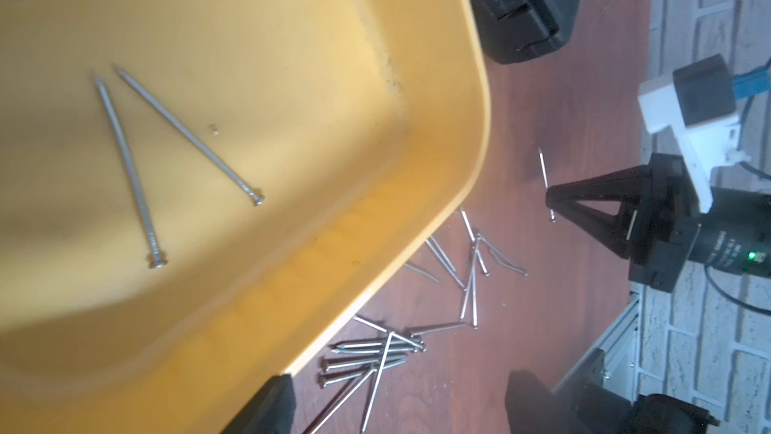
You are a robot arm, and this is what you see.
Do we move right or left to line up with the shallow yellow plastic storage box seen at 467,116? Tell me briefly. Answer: Right for the shallow yellow plastic storage box seen at 467,116.
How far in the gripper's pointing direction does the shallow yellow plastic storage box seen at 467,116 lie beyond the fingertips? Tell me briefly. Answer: 4.7 inches along the approach axis.
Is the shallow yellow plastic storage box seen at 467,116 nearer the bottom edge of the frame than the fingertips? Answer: No.
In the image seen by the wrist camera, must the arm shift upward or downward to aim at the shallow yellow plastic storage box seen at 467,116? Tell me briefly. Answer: Needs to go up.
